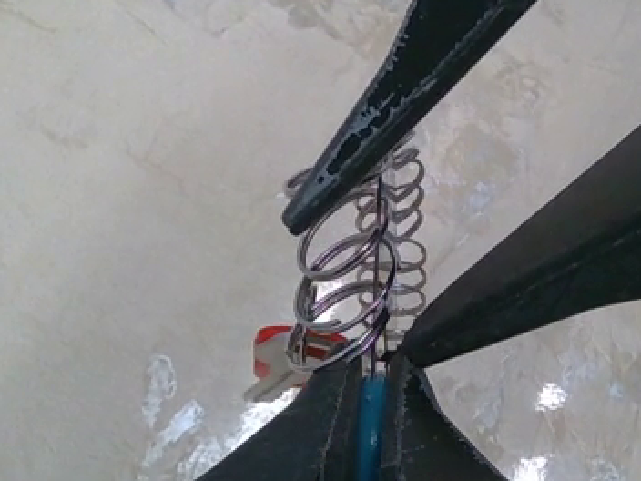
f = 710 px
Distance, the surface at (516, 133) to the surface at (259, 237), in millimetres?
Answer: approximately 170 millimeters
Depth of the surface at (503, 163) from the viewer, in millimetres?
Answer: approximately 411 millimeters
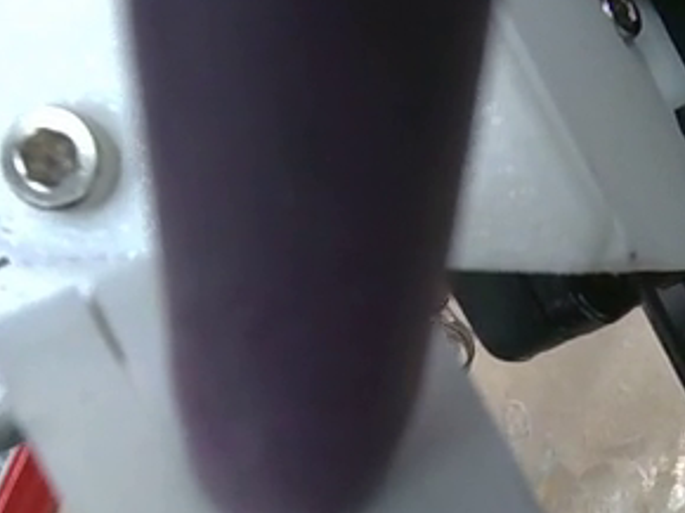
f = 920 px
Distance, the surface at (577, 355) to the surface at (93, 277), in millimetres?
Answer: approximately 393 millimeters
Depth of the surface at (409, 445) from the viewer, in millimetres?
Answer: approximately 50 millimeters
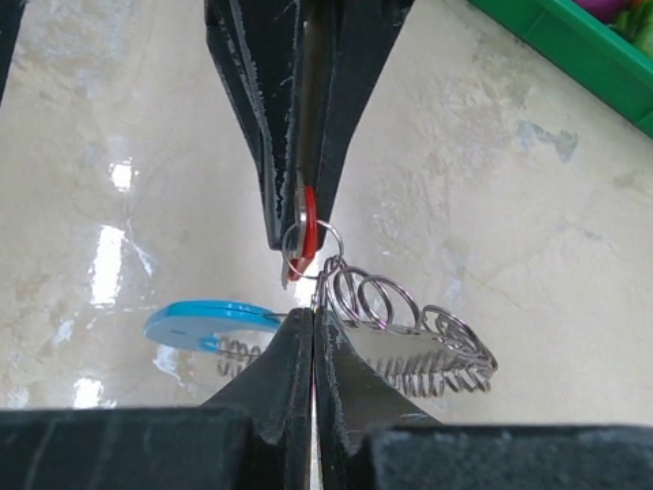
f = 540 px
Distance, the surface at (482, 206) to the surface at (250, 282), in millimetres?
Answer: approximately 194 millimeters
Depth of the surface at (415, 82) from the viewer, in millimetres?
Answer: approximately 460 millimeters
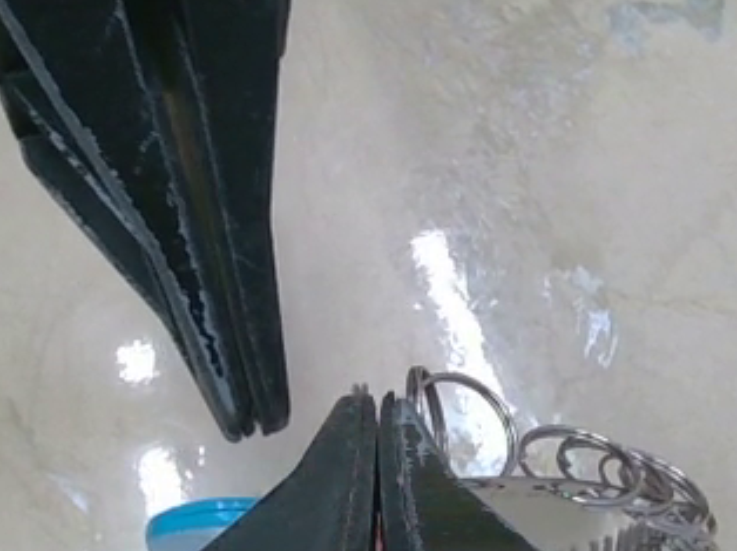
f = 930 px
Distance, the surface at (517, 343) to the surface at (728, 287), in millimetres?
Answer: approximately 90 millimeters
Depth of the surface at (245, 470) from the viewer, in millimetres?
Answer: approximately 371 millimeters
